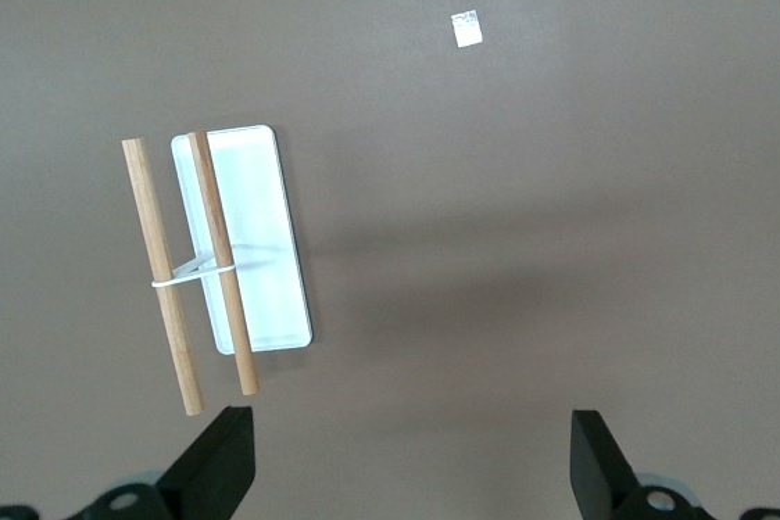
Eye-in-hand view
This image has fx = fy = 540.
In the picture from the camera on the wrist, what's the up/down difference between the small white scrap @ 467,29 and the gripper's direction line in millimeters?
213 mm up

how much further forward from fingertips to the small white scrap @ 467,29
Use millimeters.
383 mm

L/R offset to the small white scrap @ 467,29 from the tips in millimeters?
28 mm to the right

